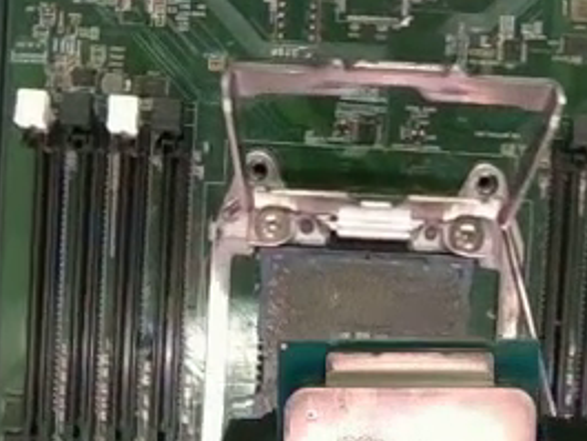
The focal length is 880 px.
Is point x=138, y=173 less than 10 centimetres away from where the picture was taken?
no
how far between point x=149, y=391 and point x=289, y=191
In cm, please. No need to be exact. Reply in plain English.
roughly 6 centimetres
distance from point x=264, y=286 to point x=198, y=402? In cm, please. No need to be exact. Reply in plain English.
It's about 3 centimetres.
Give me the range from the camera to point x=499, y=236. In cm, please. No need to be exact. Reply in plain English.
Maybe 21 centimetres.
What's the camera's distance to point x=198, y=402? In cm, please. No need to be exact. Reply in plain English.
Approximately 22 centimetres.
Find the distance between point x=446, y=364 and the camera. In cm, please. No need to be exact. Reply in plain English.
Roughly 15 centimetres from the viewpoint.
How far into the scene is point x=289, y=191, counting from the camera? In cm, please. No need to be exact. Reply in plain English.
About 21 centimetres from the camera.
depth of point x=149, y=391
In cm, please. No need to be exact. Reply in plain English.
Roughly 22 centimetres from the viewpoint.
